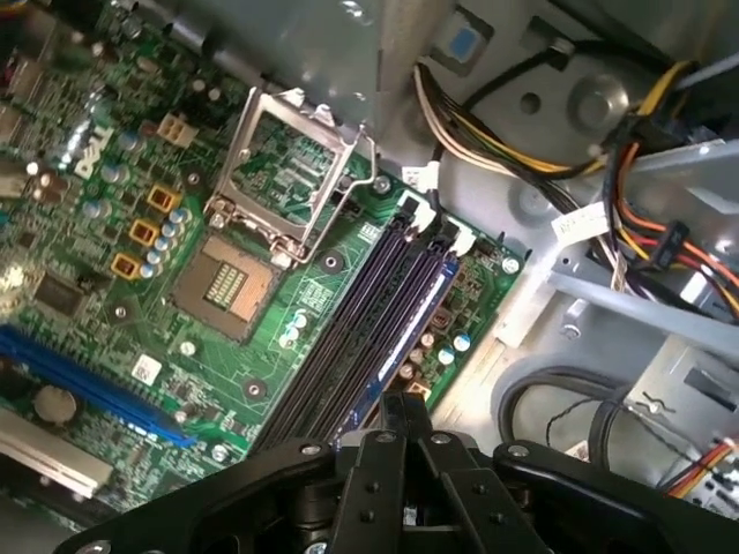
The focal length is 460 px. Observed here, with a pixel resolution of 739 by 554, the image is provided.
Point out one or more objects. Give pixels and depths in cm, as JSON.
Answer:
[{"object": "green board", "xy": [151, 231], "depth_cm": 21.1}, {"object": "ram", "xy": [410, 329], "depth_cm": 19.8}]

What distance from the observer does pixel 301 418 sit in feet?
0.734

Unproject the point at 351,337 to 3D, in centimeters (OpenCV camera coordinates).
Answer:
(-0.9, 2.6, 21.8)

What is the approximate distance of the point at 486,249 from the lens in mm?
212

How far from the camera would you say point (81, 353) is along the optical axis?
22.4 centimetres

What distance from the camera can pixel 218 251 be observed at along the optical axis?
0.701 feet

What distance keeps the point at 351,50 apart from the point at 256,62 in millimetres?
120

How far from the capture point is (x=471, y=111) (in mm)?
216

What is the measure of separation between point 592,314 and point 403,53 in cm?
16.7

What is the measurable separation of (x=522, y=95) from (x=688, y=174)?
9.0 centimetres

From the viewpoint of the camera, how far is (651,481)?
0.244m

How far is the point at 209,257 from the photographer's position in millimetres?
214

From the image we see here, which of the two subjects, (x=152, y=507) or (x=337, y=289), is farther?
(x=337, y=289)

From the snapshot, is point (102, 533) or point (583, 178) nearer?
point (102, 533)

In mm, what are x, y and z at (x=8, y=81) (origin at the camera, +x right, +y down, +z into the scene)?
(-161, -90, 201)

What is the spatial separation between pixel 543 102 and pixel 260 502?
0.682 feet

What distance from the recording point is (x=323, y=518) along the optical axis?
10.7 cm

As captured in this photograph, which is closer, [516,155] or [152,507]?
[152,507]
